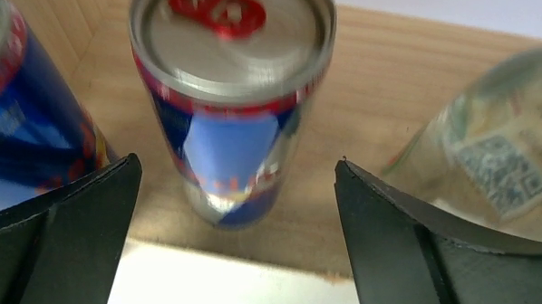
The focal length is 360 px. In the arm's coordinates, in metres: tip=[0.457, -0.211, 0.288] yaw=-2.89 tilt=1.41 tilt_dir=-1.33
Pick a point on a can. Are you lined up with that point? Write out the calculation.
Can: at (232, 22)
Going straight down, the gripper lands at: (236, 166)
Offset right in the image ≈ -0.006 m
Offset up in the image ≈ 0.007 m
Image right, in the arm's axes = (cos(yaw), sin(yaw)) = (cos(-2.89), sin(-2.89)) = (-0.969, -0.249)
Image up, in the arm's axes = (-sin(yaw), cos(yaw)) = (0.249, -0.969)
Move = offset right · image right + offset up · image up = -0.006 · (-0.969, -0.249) + 0.007 · (0.249, -0.969) = (0.008, -0.005) m
New position = tip + move = (0.457, -0.211) + (0.008, -0.005) = (0.465, -0.216) m
Length of the move = √(0.008² + (-0.005)²) = 0.009 m
Lined up (within 0.02 m)? 0.009 < 0.02, so yes
